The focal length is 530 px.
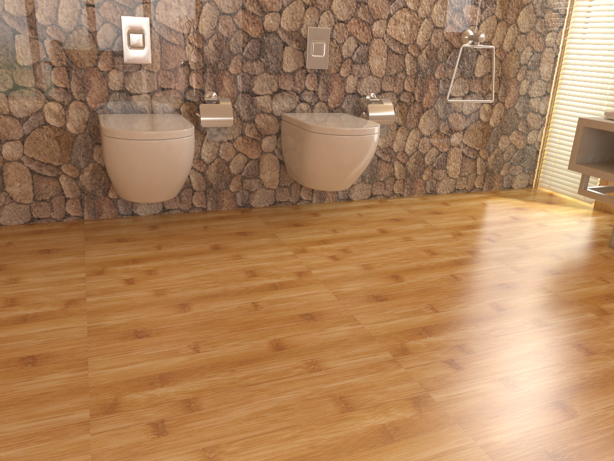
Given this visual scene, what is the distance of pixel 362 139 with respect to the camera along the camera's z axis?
2397 mm

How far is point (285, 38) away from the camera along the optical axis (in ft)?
8.62

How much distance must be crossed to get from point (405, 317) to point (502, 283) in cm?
55

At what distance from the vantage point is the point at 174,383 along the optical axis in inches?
55.3

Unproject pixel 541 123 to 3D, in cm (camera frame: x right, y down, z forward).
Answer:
(151, -68, 342)

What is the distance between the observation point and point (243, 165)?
2.76m

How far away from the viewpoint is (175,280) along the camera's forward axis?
2.00 metres

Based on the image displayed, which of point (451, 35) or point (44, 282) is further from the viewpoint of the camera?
point (451, 35)

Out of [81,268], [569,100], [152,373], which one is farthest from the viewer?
[569,100]

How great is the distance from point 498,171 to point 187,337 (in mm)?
2499

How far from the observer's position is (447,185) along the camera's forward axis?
130 inches

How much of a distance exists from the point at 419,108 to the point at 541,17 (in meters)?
0.94

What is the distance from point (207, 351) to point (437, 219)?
1.68 m

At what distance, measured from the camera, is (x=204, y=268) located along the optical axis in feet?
6.93

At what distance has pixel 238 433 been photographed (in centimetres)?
124

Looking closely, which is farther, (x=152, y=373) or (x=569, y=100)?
(x=569, y=100)

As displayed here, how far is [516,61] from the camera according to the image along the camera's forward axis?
3.19 m

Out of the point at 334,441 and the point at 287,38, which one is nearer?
the point at 334,441

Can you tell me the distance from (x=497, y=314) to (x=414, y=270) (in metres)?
0.42

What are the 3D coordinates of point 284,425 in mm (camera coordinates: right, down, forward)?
(-54, 466, 1270)

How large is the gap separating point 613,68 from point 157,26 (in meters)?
2.50

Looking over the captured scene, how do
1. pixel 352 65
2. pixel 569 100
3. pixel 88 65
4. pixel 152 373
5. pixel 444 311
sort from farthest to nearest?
1. pixel 569 100
2. pixel 352 65
3. pixel 88 65
4. pixel 444 311
5. pixel 152 373

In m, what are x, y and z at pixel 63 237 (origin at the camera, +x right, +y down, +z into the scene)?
(-1.08, 0.03, 2.35)
